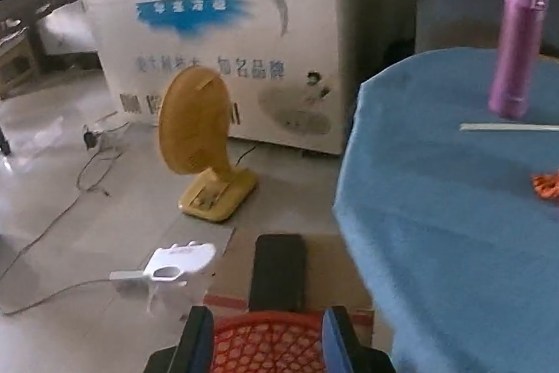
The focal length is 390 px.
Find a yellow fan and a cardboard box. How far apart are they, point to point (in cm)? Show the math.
Yellow fan: pixel (194, 107), depth ~ 107.8 cm
Cardboard box: pixel (333, 281), depth ~ 54.6 cm
Difference across the image ~ 49.9 cm
Depth difference = 107.8 - 54.6 = 53.2 cm
Distance = sqrt(difference across the image**2 + depth difference**2) = sqrt(49.9**2 + 53.2**2) = 72.9 cm
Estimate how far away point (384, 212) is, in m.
0.38
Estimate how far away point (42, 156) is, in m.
1.71
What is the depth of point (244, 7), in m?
1.08
